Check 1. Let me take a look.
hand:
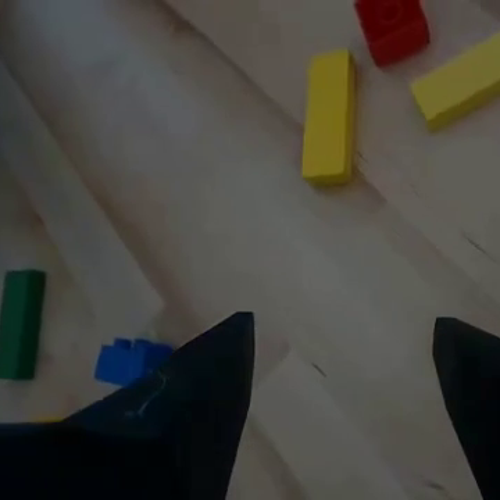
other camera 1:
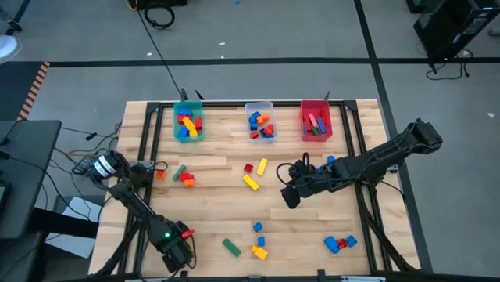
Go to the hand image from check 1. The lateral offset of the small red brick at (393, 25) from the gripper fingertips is 3.4 cm right.
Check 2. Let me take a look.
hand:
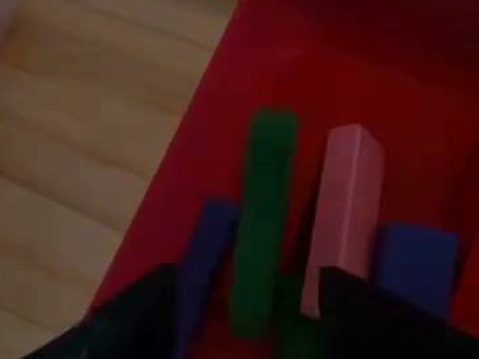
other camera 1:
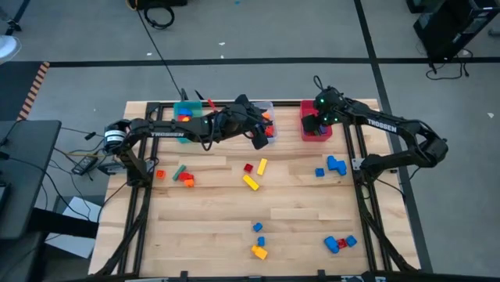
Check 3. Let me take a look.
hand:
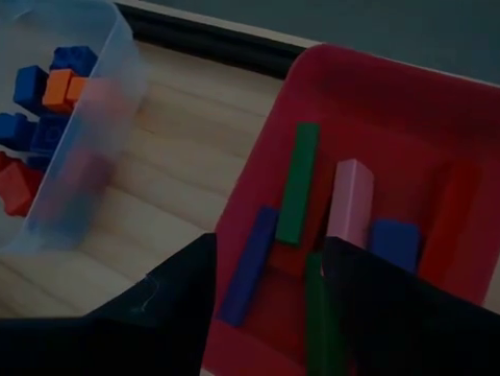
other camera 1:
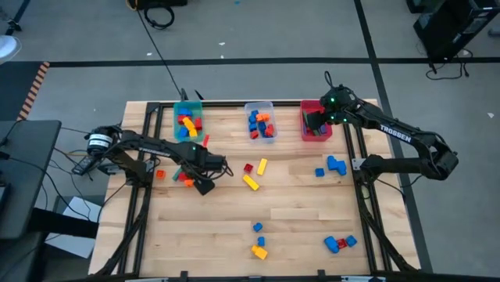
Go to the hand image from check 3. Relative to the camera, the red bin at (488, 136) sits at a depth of 18.8 cm.
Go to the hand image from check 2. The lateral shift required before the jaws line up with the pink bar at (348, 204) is 3.8 cm right.
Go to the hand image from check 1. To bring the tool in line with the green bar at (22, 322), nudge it left.
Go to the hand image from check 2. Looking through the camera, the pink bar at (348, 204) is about 15.5 cm away.
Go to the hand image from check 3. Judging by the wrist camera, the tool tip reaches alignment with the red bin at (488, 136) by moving up.
